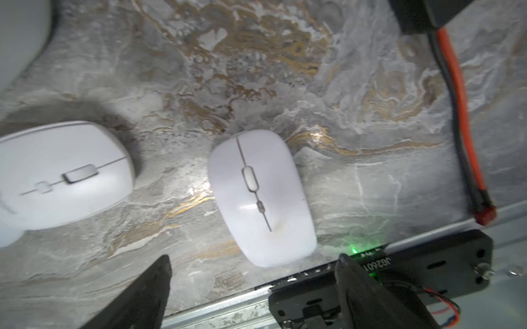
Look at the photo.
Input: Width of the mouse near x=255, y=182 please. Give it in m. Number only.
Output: 0.054
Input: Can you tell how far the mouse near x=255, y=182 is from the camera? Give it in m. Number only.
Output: 0.110
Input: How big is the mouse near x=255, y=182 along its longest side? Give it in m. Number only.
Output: 0.095
